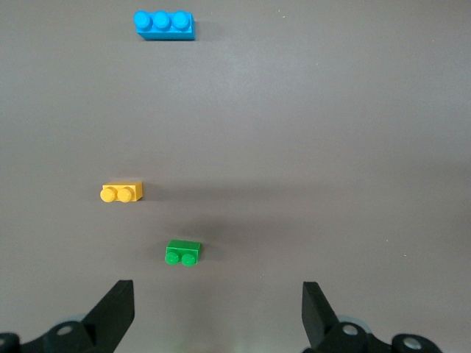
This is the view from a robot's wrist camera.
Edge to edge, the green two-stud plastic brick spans 65 mm.
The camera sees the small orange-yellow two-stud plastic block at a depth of 522 mm.
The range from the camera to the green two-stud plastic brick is 555 mm.
